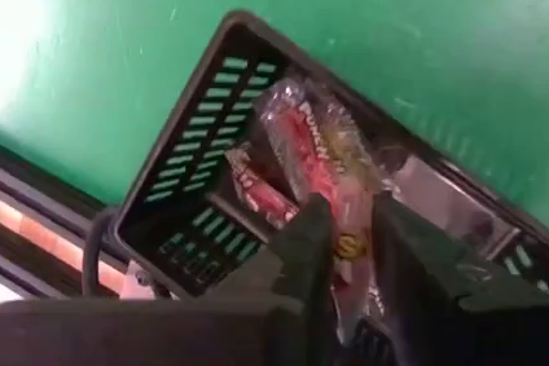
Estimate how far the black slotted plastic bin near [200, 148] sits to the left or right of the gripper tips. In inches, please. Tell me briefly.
From here, 2.2 inches to the left.
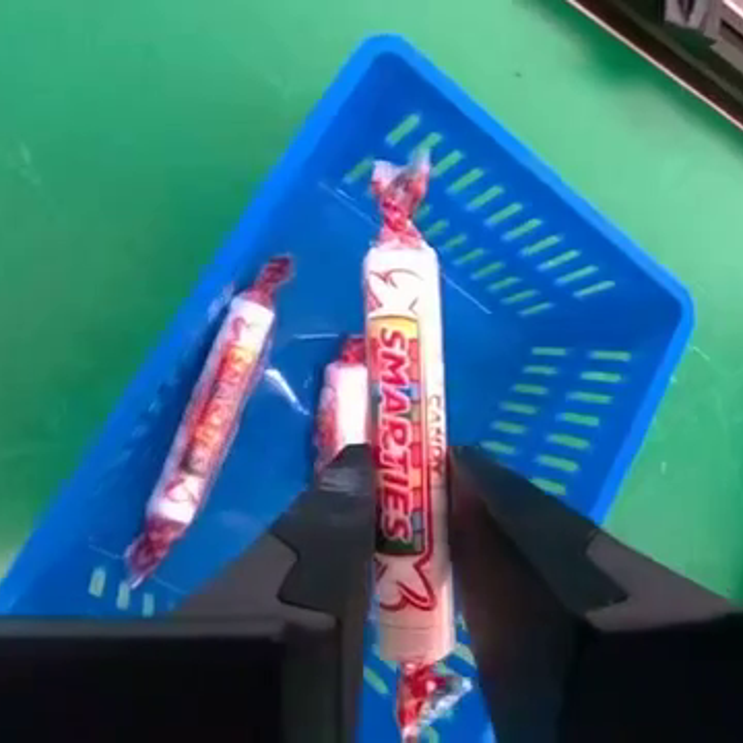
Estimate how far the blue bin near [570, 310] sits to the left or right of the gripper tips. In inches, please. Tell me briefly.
From here, 2.1 inches to the right.
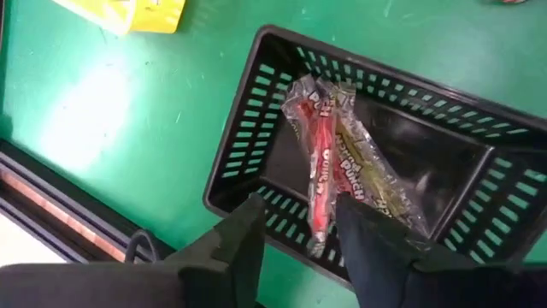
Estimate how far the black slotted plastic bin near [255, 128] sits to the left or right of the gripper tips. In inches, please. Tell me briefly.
From here, 0.9 inches to the left.
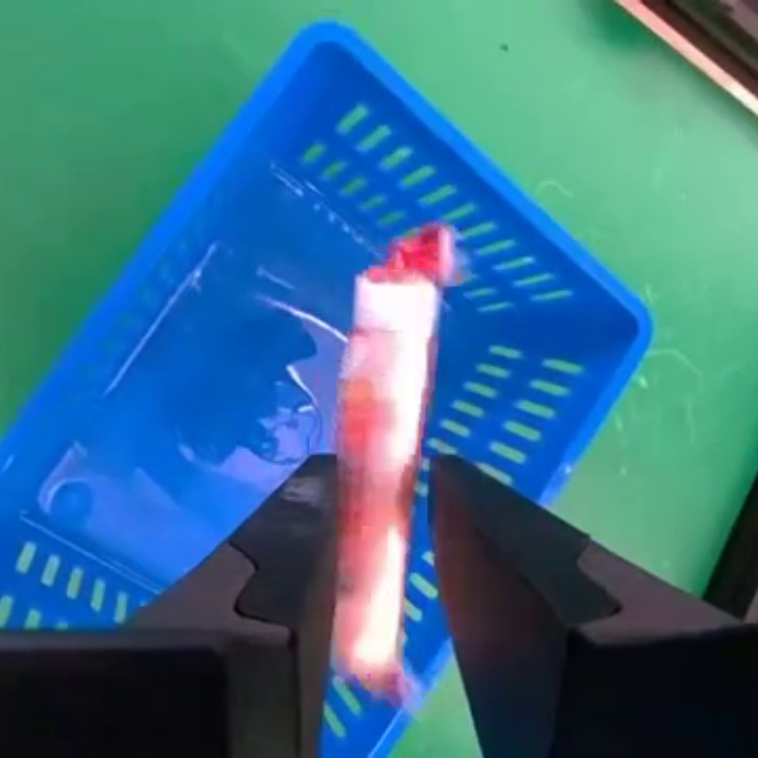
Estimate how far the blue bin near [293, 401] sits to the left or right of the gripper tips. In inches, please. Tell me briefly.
From here, 0.9 inches to the left.
